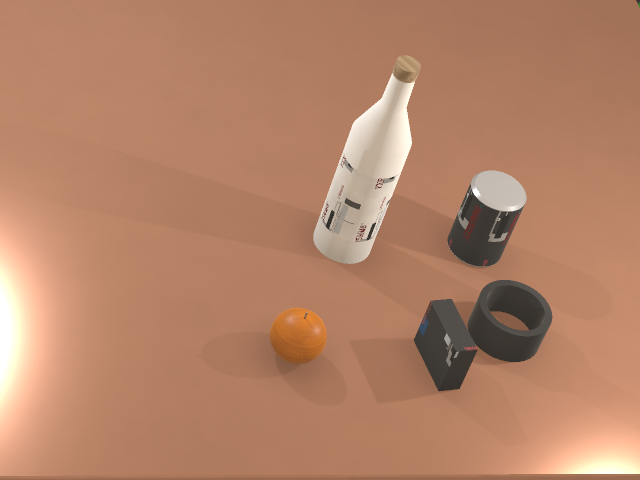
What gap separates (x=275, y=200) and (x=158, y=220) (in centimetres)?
16.8

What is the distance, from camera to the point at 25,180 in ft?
8.091

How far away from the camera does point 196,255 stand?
2.450m

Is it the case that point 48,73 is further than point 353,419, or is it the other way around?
point 48,73

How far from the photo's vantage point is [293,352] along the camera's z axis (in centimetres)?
232.4

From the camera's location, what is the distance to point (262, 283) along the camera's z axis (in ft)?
8.021

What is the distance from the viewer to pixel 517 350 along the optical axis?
244.5 centimetres

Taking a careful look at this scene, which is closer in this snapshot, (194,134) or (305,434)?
(305,434)

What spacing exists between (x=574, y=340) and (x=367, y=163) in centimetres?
36.6

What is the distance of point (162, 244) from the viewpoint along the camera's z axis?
2448 mm

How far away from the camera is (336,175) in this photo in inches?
96.42

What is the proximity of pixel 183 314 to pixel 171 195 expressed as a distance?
20.5 cm

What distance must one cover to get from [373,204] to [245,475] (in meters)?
0.406

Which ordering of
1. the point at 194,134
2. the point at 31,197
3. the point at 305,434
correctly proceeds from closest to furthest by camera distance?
1. the point at 305,434
2. the point at 31,197
3. the point at 194,134

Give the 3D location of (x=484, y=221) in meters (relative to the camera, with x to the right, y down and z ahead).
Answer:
(0.208, -0.023, 2.511)

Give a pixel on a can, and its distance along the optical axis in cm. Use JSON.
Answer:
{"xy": [486, 218], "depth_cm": 250.7}

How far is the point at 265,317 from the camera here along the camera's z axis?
94.66 inches

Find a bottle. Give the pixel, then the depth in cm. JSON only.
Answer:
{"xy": [368, 171], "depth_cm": 240.2}

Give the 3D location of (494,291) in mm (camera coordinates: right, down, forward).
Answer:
(218, 64, 2483)
